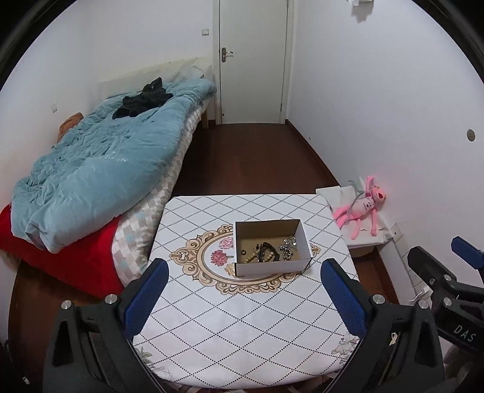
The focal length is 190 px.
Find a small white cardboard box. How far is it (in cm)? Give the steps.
Location: (249, 234)
Opposite edges: (271, 220), (274, 274)
Size in pixels = √((274 − 271)² + (274 − 220)²) = 54 px
Actual size ≈ 13.7 cm
Depth = focal length × actual size ÷ size in pixels = 190 × 13.7 ÷ 54 = 48.2 cm
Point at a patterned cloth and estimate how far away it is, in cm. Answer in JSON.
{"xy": [215, 329], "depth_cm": 33.4}
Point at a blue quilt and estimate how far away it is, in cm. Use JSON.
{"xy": [106, 163], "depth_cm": 48.3}
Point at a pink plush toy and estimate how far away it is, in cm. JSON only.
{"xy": [374, 198], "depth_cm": 81.2}
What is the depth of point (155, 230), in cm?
57.1
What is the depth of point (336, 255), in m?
0.468
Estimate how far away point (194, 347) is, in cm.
29.8
